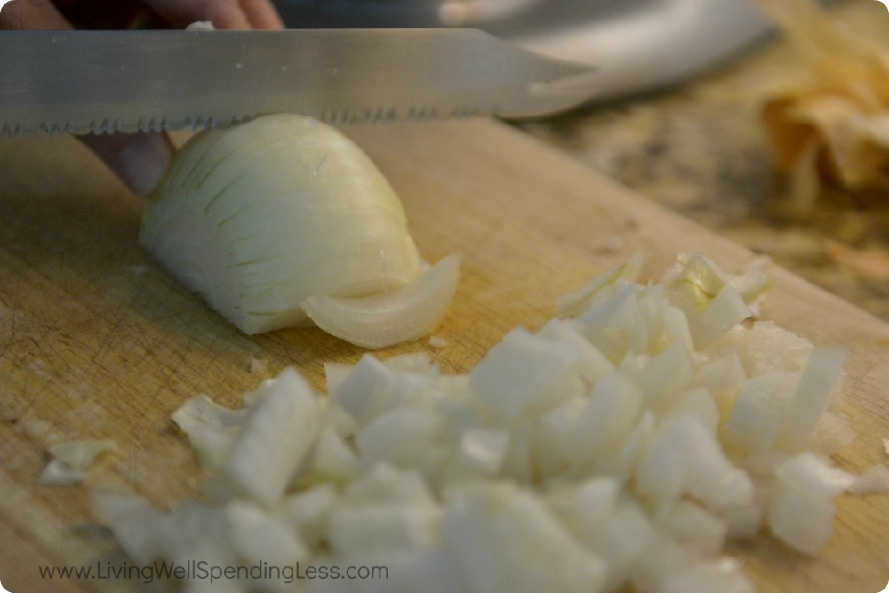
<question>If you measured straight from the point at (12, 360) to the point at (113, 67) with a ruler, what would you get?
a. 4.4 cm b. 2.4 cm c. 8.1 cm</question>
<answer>c. 8.1 cm</answer>
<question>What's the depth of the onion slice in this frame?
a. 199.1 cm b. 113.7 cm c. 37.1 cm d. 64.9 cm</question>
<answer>c. 37.1 cm</answer>
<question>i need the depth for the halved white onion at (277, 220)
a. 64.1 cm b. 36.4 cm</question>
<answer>b. 36.4 cm</answer>
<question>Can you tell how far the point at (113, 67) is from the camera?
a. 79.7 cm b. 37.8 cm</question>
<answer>b. 37.8 cm</answer>
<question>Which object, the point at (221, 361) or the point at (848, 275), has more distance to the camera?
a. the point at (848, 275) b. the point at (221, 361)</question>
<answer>a. the point at (848, 275)</answer>
